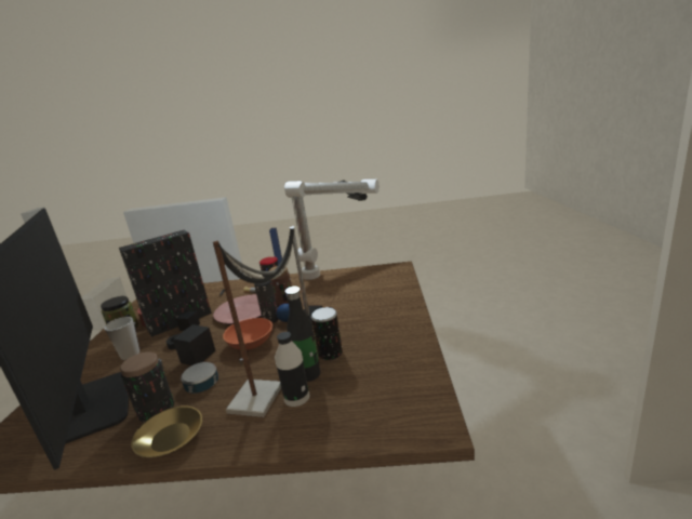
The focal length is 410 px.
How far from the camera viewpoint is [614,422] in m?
1.78

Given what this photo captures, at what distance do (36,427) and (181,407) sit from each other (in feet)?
0.93

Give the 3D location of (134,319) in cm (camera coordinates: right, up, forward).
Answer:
(-69.2, -19.6, 134.0)

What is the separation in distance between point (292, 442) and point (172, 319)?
69.5cm

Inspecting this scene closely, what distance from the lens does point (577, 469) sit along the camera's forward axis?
1.59 meters

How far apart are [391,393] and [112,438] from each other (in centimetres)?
61.3

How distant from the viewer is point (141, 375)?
876 millimetres

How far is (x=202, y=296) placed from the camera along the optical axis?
1354 millimetres

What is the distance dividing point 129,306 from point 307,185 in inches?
27.96

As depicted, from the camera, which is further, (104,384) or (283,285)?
(283,285)

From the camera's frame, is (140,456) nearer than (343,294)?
Yes

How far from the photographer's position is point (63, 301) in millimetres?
1003

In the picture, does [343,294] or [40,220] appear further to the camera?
[343,294]

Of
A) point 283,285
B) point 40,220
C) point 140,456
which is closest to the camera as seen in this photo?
point 140,456

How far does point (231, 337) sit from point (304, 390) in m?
0.37

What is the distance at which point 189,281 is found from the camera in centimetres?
131.7

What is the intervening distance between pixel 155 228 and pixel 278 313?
1.51 metres

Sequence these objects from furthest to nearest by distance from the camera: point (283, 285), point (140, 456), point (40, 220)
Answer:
point (283, 285) > point (40, 220) > point (140, 456)

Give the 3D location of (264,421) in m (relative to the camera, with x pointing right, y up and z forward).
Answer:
(-0.175, -0.346, 0.876)

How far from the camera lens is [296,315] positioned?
36.62 inches

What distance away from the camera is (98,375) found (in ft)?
3.67

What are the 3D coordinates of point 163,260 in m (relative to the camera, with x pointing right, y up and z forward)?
(-0.558, -0.002, 1.254)

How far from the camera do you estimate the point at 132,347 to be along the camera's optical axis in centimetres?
117.6
